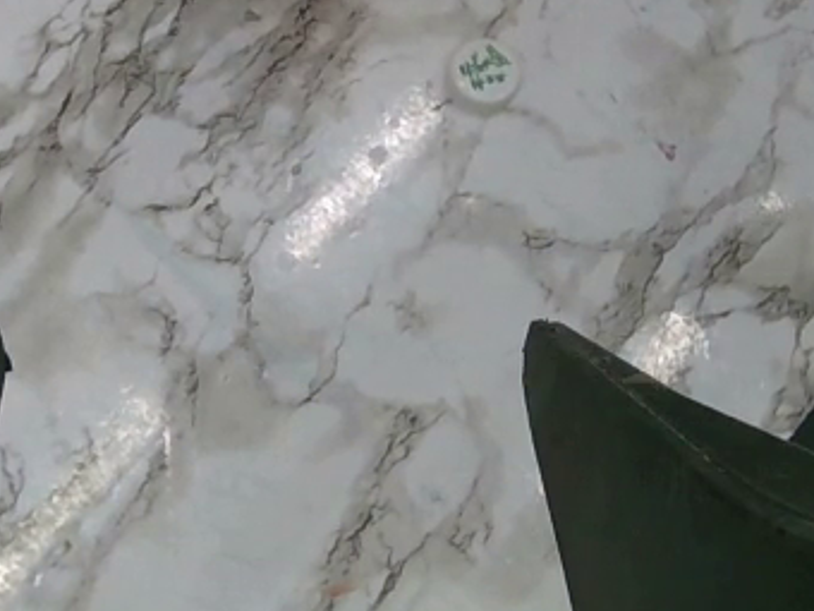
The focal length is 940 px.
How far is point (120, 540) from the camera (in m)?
0.346
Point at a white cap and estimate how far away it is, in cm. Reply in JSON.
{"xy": [487, 65], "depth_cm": 38.1}
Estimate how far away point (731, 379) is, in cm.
36.9
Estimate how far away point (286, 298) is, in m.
0.369
